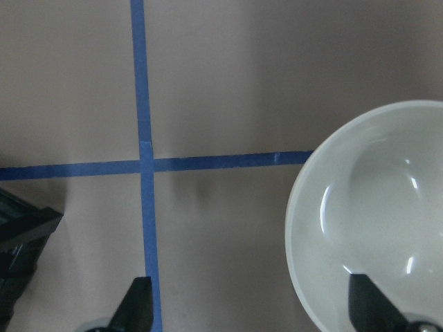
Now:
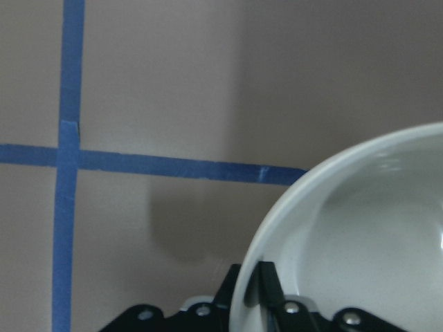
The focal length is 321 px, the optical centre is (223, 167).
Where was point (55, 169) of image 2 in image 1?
[139, 173]
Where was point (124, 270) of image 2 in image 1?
[191, 238]
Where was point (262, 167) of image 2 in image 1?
[275, 154]
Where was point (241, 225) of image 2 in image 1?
[268, 196]
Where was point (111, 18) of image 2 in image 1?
[164, 73]
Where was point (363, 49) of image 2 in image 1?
[331, 64]
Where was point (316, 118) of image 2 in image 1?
[307, 115]
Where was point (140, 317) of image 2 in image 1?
on the gripper
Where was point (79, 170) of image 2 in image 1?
[154, 172]
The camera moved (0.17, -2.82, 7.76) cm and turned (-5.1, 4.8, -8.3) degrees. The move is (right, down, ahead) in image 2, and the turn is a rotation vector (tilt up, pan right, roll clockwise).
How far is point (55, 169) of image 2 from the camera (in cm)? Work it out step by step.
Same point in image 1: (139, 173)
Lens distortion: small
Corrected for the turn = (139, 173) rotated by (5.1, -4.8, 8.3) degrees = (111, 130)
Shift in x = 111 - 55 = 56 px
Pixels from centre = 111 - 223 = -112 px
Depth = (focal length * move right - pixels from centre * move ahead) / shift = (321 * 0.17 - (-112) * 7.76) / 56 = (54.57 - (-869.12)) / 56 = 923.69 / 56 = 16.5 cm
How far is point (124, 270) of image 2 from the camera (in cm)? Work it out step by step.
Same point in image 1: (191, 238)
Lens distortion: small
Corrected for the turn = (191, 238) rotated by (5.1, -4.8, 8.3) degrees = (156, 202)
Shift in y = 202 - 270 = -68 px
Pixels from centre = 202 - 167 = 35 px
Depth = (focal length * move down - pixels from centre * move ahead) / shift = (321 * (-2.82) - 35 * 7.76) / (-68) = (-905.22 - 271.6) / (-68) = -1176.82 / (-68) = 17.3 cm
